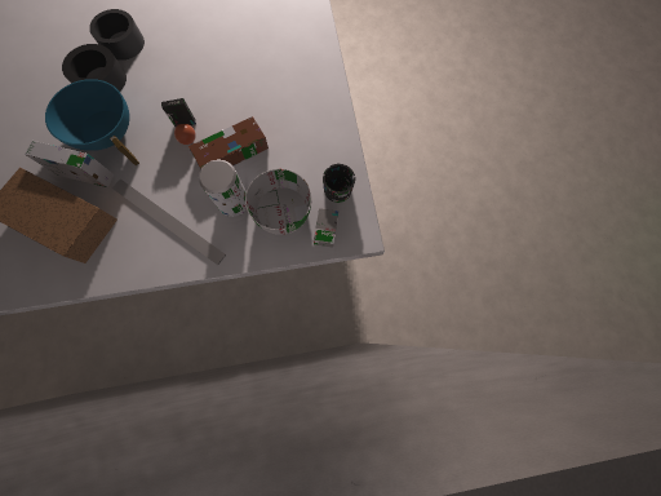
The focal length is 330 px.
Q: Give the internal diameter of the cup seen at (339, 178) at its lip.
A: Approx. 57 millimeters.
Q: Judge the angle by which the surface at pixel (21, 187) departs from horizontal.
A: Approx. 0 degrees.
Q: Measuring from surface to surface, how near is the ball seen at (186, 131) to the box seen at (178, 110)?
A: Approx. 14 millimeters.
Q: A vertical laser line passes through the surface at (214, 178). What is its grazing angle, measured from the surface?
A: Approx. 90 degrees.
